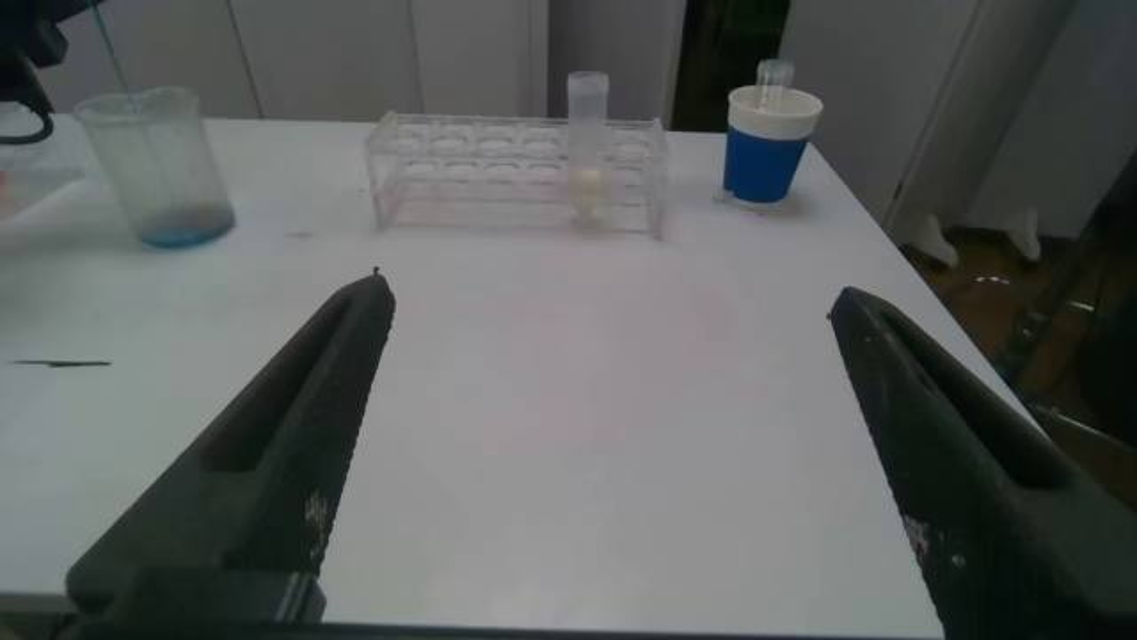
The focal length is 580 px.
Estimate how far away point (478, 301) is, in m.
0.412
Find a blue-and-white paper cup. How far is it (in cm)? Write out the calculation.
Position in the image: (768, 136)
Edge pixels: (727, 144), (804, 149)
Apparent span = sqrt((804 - 727)^2 + (149 - 144)^2) = 77 px
Real span: about 6.4 cm
Distance from the camera = focal length * real span / apparent span = 580 * 6.4 / 77 = 48.2 cm
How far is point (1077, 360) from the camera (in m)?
1.345
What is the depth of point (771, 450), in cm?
31.6
